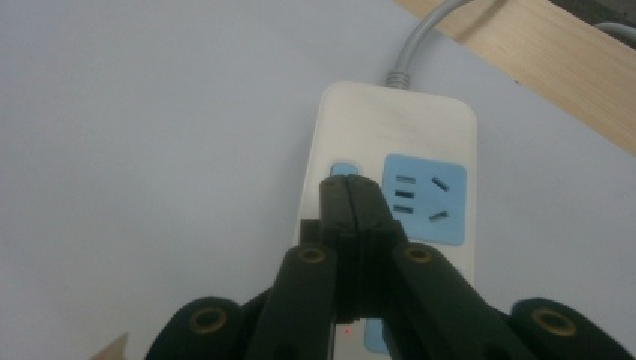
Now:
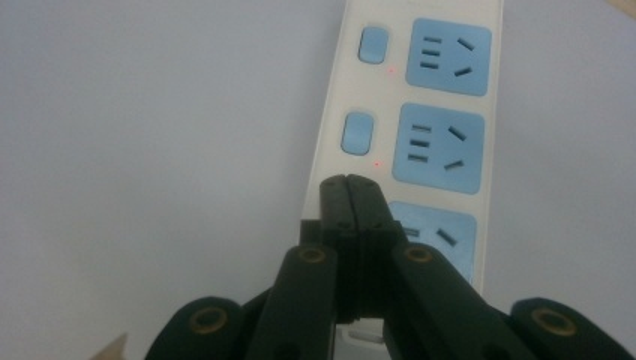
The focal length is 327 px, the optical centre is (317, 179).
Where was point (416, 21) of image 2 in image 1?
[388, 157]
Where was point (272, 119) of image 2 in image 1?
[236, 250]
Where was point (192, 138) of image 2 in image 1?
[146, 275]
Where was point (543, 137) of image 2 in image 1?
[523, 264]
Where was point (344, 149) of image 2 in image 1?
hidden
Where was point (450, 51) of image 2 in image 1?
[424, 192]
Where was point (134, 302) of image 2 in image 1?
out of view
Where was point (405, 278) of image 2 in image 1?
on the gripper
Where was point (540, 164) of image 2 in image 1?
[522, 295]
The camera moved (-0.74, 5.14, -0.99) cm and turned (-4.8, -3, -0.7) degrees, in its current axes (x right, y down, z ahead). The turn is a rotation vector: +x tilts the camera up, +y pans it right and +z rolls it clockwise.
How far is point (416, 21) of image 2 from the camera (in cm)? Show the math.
Same point in image 1: (388, 157)
Lens distortion: small
With the camera's turn undone = (388, 157) rotated by (4.8, 3, 0.7) degrees = (407, 130)
Parallax in y = 130 - 21 = 109 px
Pixels from centre = 130 - 179 = -49 px
Depth = (focal length × move down - pixels from centre × move ahead) / parallax = (327 × 5.14 - (-49) × (-0.99)) / 109 = (1680.78 - 48.51) / 109 = 1632.27 / 109 = 15.0 cm
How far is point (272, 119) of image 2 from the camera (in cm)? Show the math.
Same point in image 1: (236, 250)
Lens distortion: small
With the camera's turn undone = (236, 250) rotated by (4.8, 3, 0.7) degrees = (254, 220)
Parallax in y = 220 - 119 = 101 px
Pixels from centre = 220 - 179 = 41 px
Depth = (focal length × move down - pixels from centre × move ahead) / parallax = (327 × 5.14 - 41 × (-0.99)) / 101 = (1680.78 - (-40.59)) / 101 = 1721.37 / 101 = 17.0 cm
